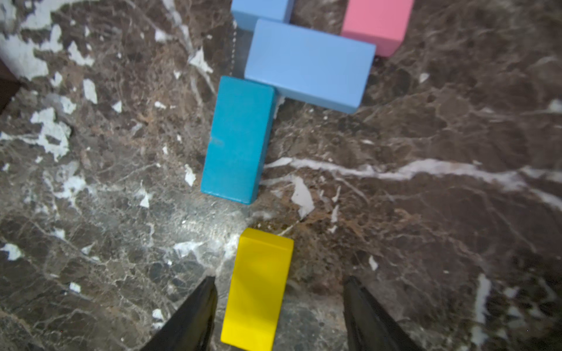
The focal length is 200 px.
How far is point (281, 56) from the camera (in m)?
0.10
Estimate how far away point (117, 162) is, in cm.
13.0
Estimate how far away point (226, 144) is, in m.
0.11
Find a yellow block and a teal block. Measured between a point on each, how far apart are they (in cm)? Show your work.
Yellow block: at (264, 254), depth: about 10.8 cm
Teal block: at (244, 108), depth: about 10.4 cm
Difference across the image: about 7.4 cm
Depth difference = 10.8 - 10.4 = 0.4 cm
Straight-line distance = sqrt(difference across the image^2 + depth difference^2) = sqrt(7.4^2 + 0.4^2) = 7.4 cm
